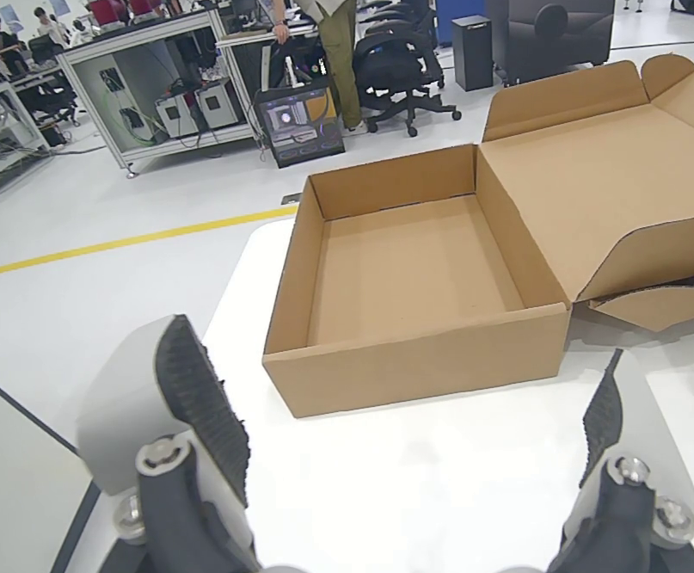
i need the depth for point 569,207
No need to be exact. 34 cm
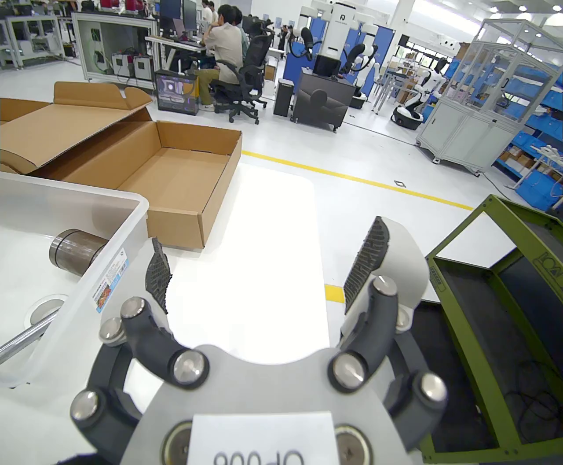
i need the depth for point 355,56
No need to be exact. 308 cm
